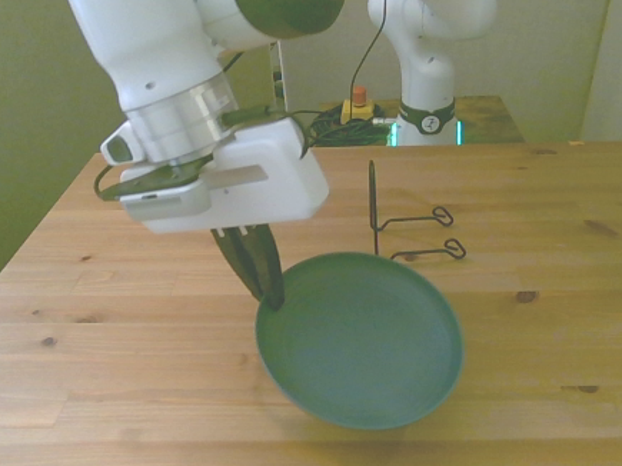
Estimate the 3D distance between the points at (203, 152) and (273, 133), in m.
0.069
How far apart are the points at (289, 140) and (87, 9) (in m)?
0.171
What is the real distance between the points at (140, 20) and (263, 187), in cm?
15.1
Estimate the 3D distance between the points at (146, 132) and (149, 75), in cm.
4.6
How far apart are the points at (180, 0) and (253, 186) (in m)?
0.150
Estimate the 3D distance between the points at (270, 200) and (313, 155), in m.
0.051
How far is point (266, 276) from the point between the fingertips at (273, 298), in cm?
3.6
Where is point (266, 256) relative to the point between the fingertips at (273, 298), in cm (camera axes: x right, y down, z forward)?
-0.3, -4.3, -2.8
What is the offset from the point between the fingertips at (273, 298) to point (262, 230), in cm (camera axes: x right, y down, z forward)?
-0.6, -6.7, -3.6
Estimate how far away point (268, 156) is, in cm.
42.7
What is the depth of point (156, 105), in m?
0.420
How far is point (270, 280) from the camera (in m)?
0.513
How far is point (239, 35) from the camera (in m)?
0.466
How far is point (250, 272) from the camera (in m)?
0.513
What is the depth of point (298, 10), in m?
0.423
